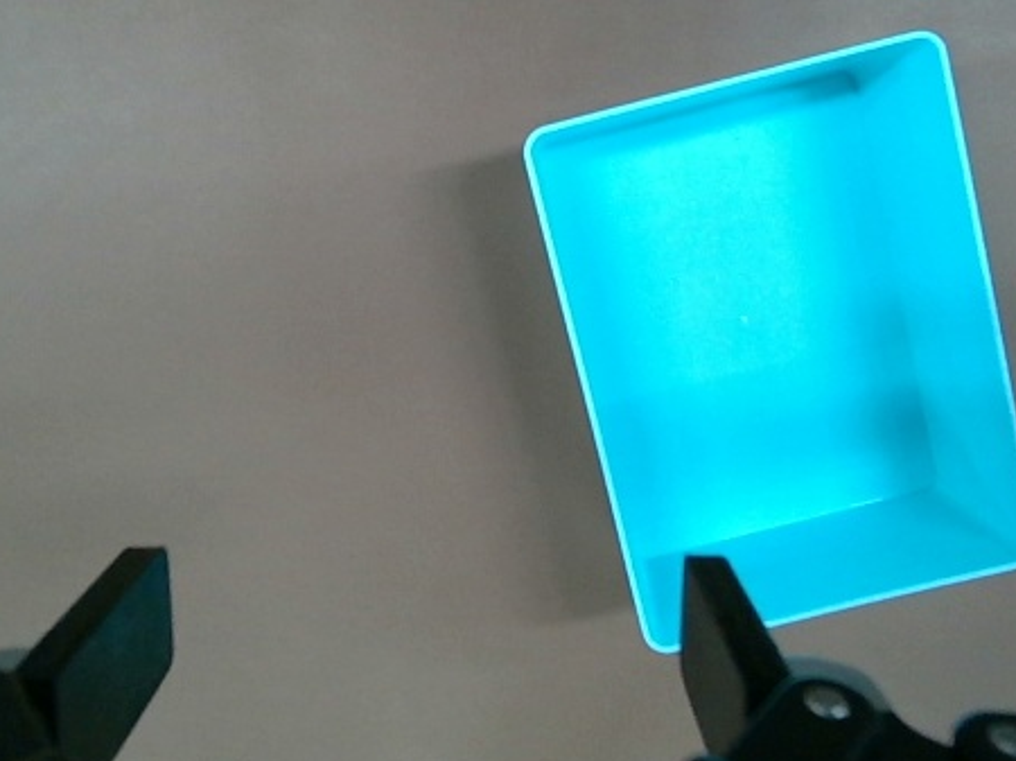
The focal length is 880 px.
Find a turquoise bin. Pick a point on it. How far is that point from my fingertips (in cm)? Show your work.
Where the fingertips would meet: pixel (433, 572), depth ≈ 16.4 cm
Turquoise bin: pixel (764, 238), depth ≈ 58.8 cm
Ahead = object depth - fingertip depth = 58.8 - 16.4 = 42.4 cm
Right of the fingertips ≈ 19.5 cm
Down from the fingertips ≈ -7.1 cm
Distance = √(ahead² + right² + down²) = √(42.4² + 19.5² + (-7.1)²) = 47.2 cm
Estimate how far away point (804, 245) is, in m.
0.588
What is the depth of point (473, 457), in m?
0.606
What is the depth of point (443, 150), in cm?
58.4
